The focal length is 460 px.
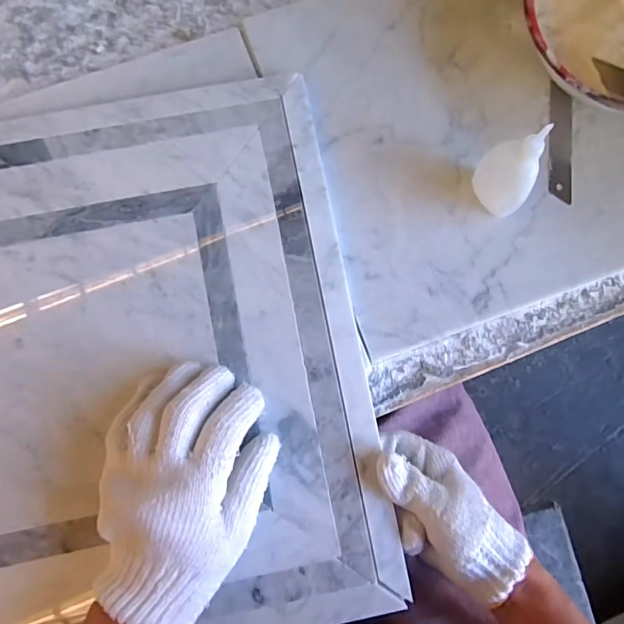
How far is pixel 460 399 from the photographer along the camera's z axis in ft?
1.444

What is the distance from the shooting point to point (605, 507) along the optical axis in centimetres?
102.4

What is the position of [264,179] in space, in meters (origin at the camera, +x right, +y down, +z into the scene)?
(-0.035, -0.100, 0.353)

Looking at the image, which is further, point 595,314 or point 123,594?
point 595,314

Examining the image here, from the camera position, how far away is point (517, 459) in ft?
3.549

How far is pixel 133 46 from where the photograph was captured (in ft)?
1.305

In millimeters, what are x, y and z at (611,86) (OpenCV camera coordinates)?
(226, -170, 337)

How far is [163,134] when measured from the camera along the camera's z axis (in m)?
0.361

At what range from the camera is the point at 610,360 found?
1.088 m

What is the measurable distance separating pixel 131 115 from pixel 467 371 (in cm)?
32.5

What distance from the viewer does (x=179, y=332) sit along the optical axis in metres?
0.335

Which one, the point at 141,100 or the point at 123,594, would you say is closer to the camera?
the point at 123,594

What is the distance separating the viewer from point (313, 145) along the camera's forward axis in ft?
1.177

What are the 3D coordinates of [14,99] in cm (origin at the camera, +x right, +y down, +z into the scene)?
(-24.2, -17.4, 39.5)

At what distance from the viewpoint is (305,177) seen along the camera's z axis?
354mm

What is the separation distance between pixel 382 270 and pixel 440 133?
124 mm

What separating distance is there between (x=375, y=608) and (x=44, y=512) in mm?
233

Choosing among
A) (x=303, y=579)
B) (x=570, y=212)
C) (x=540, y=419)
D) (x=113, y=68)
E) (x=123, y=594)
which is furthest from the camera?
(x=540, y=419)

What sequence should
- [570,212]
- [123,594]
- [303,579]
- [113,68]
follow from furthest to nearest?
1. [113,68]
2. [570,212]
3. [303,579]
4. [123,594]

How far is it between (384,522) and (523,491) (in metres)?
0.928

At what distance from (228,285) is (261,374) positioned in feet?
0.227

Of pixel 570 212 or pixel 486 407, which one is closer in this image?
pixel 570 212

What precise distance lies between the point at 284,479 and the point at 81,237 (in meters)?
0.228
